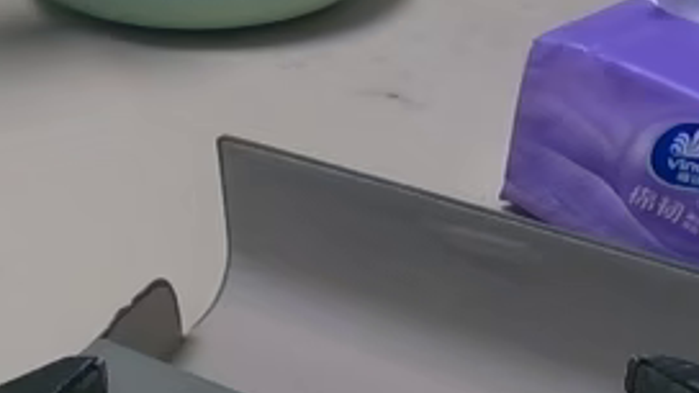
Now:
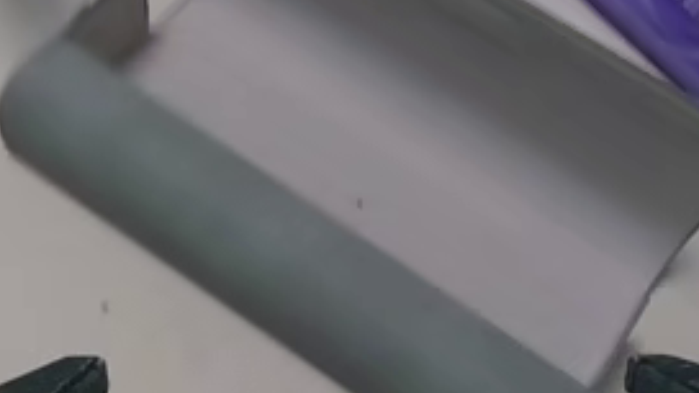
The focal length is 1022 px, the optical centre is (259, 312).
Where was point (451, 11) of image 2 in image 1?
[469, 258]
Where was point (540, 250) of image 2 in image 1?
out of view
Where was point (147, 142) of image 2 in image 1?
out of view
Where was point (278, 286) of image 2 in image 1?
out of view
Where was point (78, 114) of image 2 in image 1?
out of view
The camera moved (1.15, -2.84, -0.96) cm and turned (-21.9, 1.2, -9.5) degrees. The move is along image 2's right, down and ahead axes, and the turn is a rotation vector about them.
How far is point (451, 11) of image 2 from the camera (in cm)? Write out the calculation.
Match in image 1: (469, 258)
Lens distortion: small
Without the rotation = (469, 258) rotated by (21.9, -1.2, 9.5) degrees = (506, -121)
Disparity in y = -121 - 11 = -132 px
Pixels from centre = -121 - 312 = -433 px
Depth = (focal length · move down - pixels from centre · move ahead) / disparity = (1022 · (-2.84) - (-433) · (-0.96)) / (-132) = (-2902.48 - 415.68) / (-132) = -3318.16 / (-132) = 25.1 cm
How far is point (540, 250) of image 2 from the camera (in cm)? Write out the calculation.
Match in image 1: out of view, so can't triangulate
Depth by eye ≈ 26.2 cm
